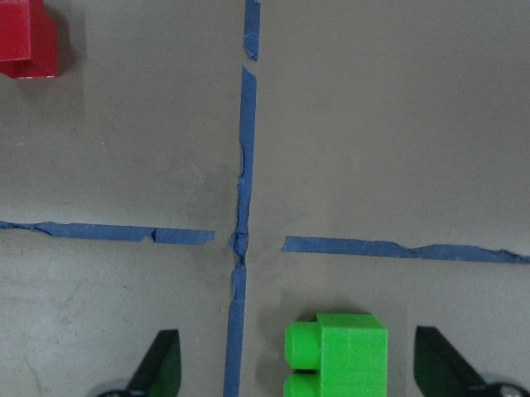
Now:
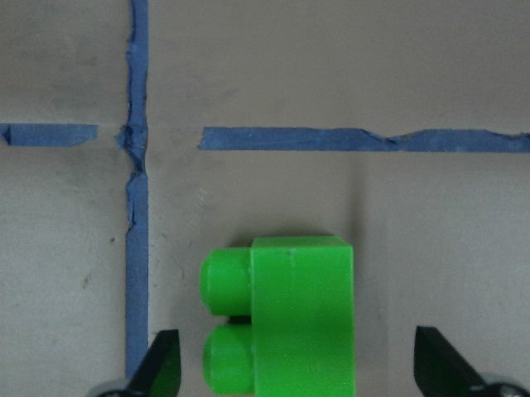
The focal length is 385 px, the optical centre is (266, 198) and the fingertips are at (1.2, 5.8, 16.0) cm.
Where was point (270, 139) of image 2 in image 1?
[330, 246]
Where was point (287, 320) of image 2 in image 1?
[344, 376]
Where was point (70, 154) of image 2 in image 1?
[195, 250]
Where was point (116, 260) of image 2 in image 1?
[221, 325]
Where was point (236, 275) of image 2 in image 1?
[311, 343]
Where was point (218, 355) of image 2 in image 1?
[296, 395]
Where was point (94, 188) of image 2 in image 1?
[210, 274]
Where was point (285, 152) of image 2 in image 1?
[340, 255]
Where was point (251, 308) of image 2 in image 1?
[321, 367]
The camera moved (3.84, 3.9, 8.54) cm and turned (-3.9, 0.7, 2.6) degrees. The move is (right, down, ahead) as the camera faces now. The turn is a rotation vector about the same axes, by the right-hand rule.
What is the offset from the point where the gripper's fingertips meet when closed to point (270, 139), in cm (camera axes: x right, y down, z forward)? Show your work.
Match in image 1: (330, 246)
Lens distortion: small
Without the rotation = (330, 246) rotated by (3.9, -0.7, -2.6) degrees = (326, 217)
Shift in y = 217 - 139 = 78 px
Pixels from centre = 217 - 198 = 19 px
Depth = (focal length · move down - pixels from centre · move ahead) / shift = (385 · 3.9 - 19 · 8.54) / 78 = (1501.5 - 162.26) / 78 = 1339.24 / 78 = 17.2 cm
Right of the camera = (x - centre x) · depth / focal length = (270 - 266) · 17.2 / 385 = 0.2 cm
Down from the camera = (y - centre y) · depth / focal length = (139 - 198) · 17.2 / 385 = -2.6 cm
From the fingertips = (right, down, depth) - fingertips = (0.2, -2.6, 17.2) - (1.2, 5.8, 16.0) = (-1.0, -8.4, 1.2) cm
Between the fingers? no
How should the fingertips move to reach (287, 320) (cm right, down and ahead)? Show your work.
Match in image 1: (344, 376)
Lens distortion: small
Without the rotation = (344, 376) rotated by (3.9, -0.7, -2.6) degrees = (344, 341)
Shift in x = 344 - 287 = 57 px
Pixels from centre = 344 - 266 = 78 px
Depth = (focal length · move right - pixels from centre · move ahead) / shift = (385 · 3.84 - 78 · 8.54) / 57 = (1478.4 - 666.12) / 57 = 812.28 / 57 = 14.3 cm
Right of the camera = (x - centre x) · depth / focal length = (287 - 266) · 14.3 / 385 = 0.8 cm
Down from the camera = (y - centre y) · depth / focal length = (320 - 198) · 14.3 / 385 = 4.5 cm
From the fingertips = (right, down, depth) - fingertips = (0.8, 4.5, 14.3) - (1.2, 5.8, 16.0) = (-0.4, -1.3, -1.7) cm
Between the fingers? maybe
